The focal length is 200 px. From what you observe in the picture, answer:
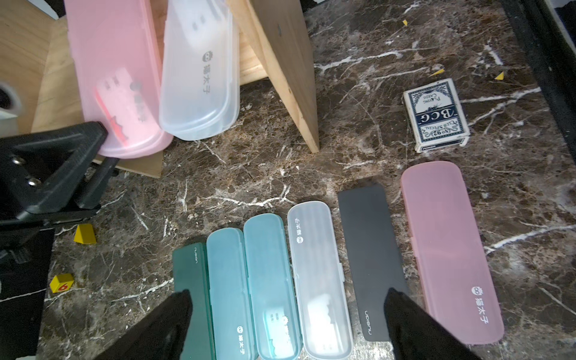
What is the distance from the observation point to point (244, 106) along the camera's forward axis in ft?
1.473

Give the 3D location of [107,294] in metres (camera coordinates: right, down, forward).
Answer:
(-0.418, 0.241, 0.475)

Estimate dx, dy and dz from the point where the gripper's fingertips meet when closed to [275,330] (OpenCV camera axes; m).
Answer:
(-0.016, 0.169, 0.232)

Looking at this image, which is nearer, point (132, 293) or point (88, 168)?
point (88, 168)

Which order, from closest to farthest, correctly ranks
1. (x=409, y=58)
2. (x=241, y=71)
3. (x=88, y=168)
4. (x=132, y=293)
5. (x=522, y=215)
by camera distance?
(x=241, y=71) → (x=88, y=168) → (x=522, y=215) → (x=409, y=58) → (x=132, y=293)

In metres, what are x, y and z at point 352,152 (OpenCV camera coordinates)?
(0.119, -0.053, 0.354)

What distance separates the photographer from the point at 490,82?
0.305m

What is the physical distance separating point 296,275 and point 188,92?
0.284 m

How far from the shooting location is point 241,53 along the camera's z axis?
0.589ft

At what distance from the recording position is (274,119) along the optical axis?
41.7 centimetres

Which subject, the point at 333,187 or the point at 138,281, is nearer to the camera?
the point at 333,187

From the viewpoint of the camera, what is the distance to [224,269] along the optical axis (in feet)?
1.236

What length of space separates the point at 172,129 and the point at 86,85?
136mm

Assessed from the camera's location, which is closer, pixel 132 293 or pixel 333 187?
pixel 333 187

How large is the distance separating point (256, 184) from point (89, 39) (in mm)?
287

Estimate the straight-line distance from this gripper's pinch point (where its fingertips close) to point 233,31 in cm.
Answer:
19.8

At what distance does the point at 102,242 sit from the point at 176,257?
0.275m

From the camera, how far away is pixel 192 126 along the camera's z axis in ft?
0.544

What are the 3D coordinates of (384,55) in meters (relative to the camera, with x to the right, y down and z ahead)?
(0.180, -0.219, 0.366)

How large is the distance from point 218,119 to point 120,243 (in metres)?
0.518

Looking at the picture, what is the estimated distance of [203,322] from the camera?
14.19 inches

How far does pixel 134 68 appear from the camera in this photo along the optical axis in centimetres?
20.5

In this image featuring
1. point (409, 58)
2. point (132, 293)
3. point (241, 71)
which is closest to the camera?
point (241, 71)

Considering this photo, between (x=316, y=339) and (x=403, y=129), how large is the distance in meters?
0.339

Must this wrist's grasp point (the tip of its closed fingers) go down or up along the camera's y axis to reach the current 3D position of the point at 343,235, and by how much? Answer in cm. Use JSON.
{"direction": "down", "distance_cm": 2.3}

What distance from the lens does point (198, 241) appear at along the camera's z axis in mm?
425

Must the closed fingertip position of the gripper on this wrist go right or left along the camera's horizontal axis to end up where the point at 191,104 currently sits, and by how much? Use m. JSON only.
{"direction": "left", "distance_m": 0.079}
